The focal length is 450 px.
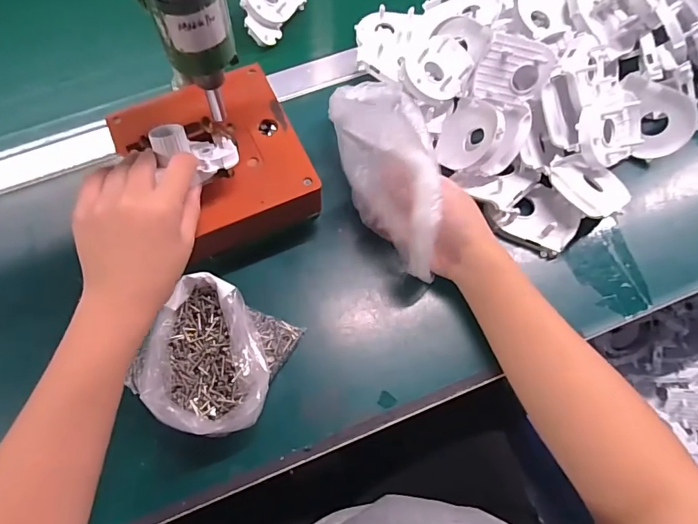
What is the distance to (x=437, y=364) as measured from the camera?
0.39 meters

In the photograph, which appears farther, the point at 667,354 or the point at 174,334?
the point at 667,354

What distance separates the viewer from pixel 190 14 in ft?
0.81

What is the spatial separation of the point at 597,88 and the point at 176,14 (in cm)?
41.1

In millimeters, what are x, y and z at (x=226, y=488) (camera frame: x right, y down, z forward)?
(-100, 182, 353)

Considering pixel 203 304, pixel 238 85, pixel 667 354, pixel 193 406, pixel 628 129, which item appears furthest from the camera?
pixel 667 354

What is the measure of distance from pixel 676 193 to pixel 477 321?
0.874ft

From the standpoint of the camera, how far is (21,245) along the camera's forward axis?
1.357ft

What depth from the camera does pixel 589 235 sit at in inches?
17.54

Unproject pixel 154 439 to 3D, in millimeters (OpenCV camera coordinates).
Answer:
(-161, 146, 356)

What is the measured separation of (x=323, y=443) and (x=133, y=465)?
0.502 feet

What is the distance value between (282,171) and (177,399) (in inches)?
7.95

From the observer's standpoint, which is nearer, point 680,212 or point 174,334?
point 174,334

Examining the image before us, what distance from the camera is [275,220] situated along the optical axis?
0.43 m

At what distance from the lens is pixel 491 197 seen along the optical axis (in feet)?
1.40

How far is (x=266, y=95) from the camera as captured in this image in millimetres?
401

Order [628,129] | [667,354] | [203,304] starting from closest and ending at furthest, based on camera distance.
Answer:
[203,304]
[628,129]
[667,354]

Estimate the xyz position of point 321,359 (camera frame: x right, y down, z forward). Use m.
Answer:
(-0.025, 0.085, 0.390)

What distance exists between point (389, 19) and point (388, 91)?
12.5 centimetres

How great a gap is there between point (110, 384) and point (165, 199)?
0.411ft

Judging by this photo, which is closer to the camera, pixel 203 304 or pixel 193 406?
pixel 193 406

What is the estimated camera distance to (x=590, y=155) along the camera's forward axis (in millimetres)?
435

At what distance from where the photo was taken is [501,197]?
16.63 inches
